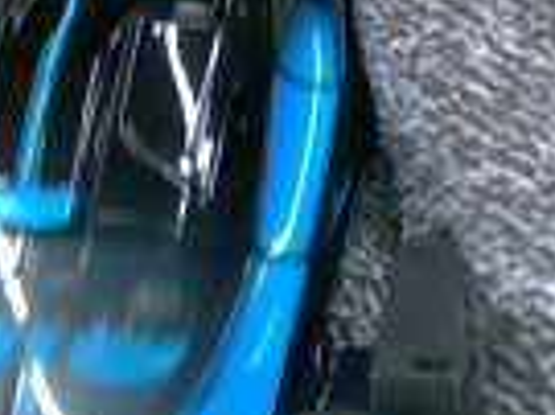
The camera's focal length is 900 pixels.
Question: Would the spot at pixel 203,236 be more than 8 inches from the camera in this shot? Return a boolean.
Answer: False

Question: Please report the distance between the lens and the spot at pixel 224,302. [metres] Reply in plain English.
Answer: Relative to the camera, the spot at pixel 224,302 sits at a depth of 0.109 metres.

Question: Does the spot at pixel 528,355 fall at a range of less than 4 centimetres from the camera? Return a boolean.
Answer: False

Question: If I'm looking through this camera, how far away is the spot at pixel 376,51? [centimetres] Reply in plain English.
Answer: The spot at pixel 376,51 appears at a camera distance of 9.7 centimetres.

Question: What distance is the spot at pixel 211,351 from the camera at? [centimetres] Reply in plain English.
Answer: The camera is separated from the spot at pixel 211,351 by 10.8 centimetres.

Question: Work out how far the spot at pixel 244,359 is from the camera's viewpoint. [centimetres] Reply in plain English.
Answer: The distance from the camera to the spot at pixel 244,359 is 10.7 centimetres.

